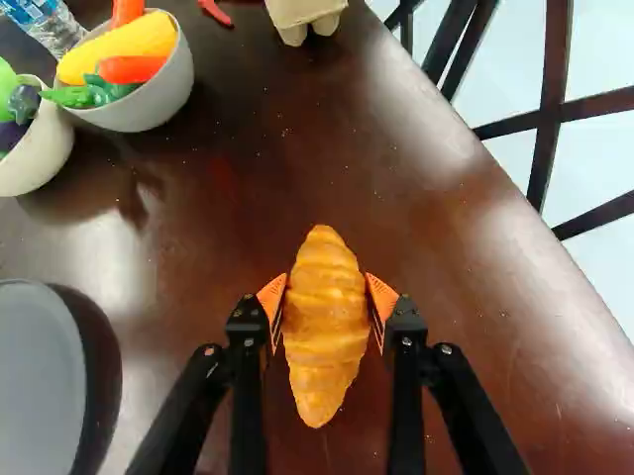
**Question:** I need the width of the golden croissant at (323, 347). Roughly is fine. Tell me briefly.
**Answer:** The golden croissant at (323, 347): about 2 in.

**Question:** How far from the golden croissant at (323, 347) is the table at (475, 327)? Roughly is fine. Answer in a sentence.
**Answer:** I get 5 in.

**Question:** Give me the range from the camera to the golden croissant at (323, 347). Roughly is fine. Answer in a sentence.
**Answer:** The golden croissant at (323, 347) sits about 6 in away.

**Question:** Guess the length of the golden croissant at (323, 347). Roughly is fine. Tell me briefly.
**Answer:** Approximately 5 in.

